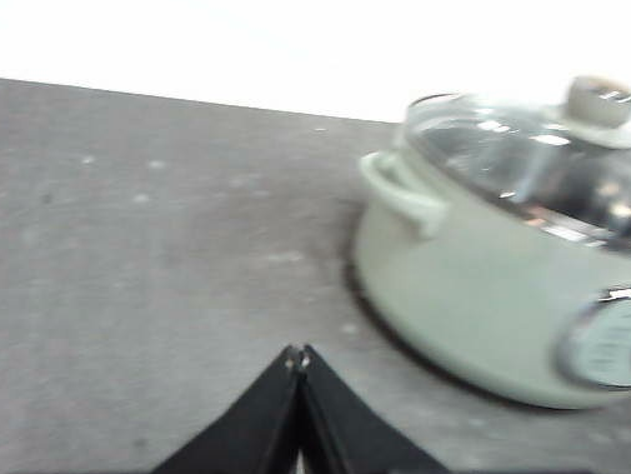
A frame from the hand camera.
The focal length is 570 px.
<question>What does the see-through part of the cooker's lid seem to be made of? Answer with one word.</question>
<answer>Glass</answer>
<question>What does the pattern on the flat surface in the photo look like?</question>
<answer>It is a mottled dark grey with scattered lighter specks.</answer>
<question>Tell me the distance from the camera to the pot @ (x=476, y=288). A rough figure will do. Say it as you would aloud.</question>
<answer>Thirty-four centimetres.</answer>
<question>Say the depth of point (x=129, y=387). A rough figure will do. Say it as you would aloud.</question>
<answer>Thirty-three centimetres.</answer>
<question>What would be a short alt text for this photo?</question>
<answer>Pale green cooker on a grey surface</answer>
